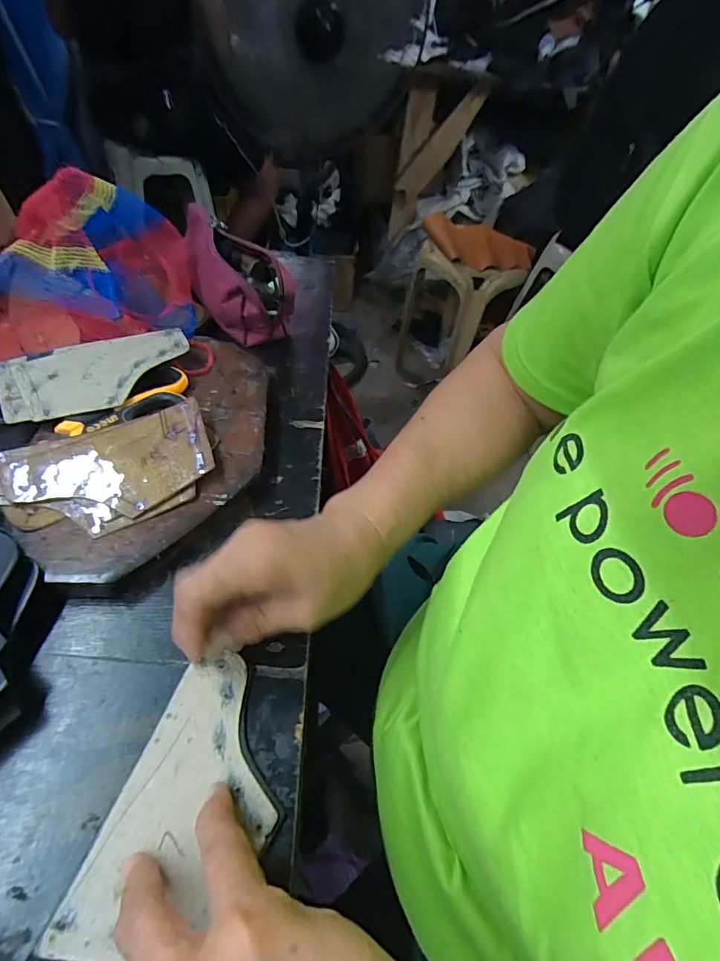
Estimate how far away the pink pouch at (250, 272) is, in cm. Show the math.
Endpoints: (190, 204), (284, 337)
Real span ≈ 17.4 cm
Span in pixels = √((284 − 190)² + (337 − 204)²) = 163 px
Focal length ≈ 480 px
Depth = focal length × real span ÷ span in pixels = 480 × 17.4 ÷ 163 = 51.2 cm
